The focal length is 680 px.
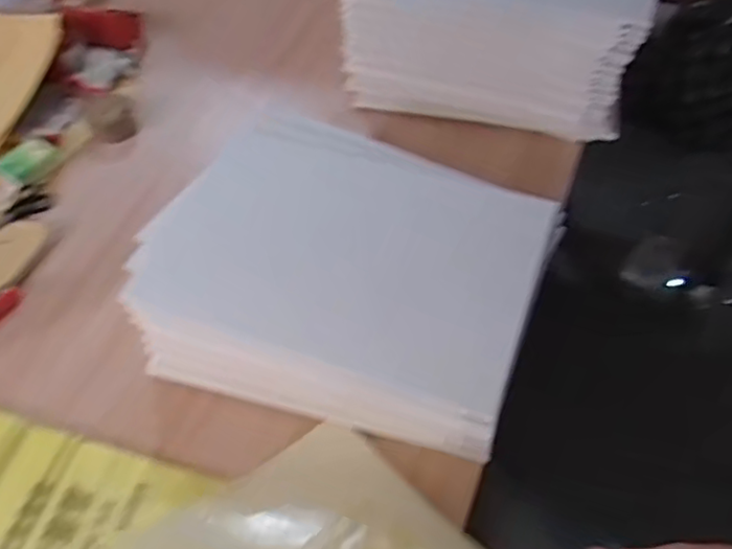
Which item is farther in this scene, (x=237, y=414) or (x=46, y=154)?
(x=46, y=154)

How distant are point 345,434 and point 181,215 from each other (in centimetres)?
29.2

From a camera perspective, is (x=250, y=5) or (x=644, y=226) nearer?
(x=250, y=5)

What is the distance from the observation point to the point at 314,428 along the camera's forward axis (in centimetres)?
70.3

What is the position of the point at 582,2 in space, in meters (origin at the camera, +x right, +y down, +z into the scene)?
(0.375, -0.472, 1.188)

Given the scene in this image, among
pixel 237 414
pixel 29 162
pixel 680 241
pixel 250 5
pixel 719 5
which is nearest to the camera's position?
pixel 237 414

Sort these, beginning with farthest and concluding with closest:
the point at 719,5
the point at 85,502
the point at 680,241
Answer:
the point at 680,241 → the point at 719,5 → the point at 85,502

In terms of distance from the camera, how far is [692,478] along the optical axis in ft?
5.849

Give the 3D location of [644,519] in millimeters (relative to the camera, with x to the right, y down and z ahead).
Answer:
(730, 643, 1795)

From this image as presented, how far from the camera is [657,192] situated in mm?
1798

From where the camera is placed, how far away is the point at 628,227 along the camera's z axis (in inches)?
74.18

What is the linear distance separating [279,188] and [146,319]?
0.671 ft

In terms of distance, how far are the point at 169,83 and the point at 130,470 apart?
61.1cm

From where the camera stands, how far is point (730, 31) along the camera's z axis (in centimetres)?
134.4

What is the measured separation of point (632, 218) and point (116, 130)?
1.411m

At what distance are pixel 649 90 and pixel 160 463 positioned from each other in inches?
44.79

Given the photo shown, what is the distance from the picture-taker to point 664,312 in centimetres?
177.7

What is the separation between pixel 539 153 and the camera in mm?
1006

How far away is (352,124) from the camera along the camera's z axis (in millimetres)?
1033

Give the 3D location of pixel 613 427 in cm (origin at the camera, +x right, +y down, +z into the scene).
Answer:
(65.2, 40.4, 180.4)

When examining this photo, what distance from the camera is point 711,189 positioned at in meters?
1.757

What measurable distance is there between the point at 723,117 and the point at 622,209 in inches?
21.88

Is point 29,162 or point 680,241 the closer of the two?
point 29,162
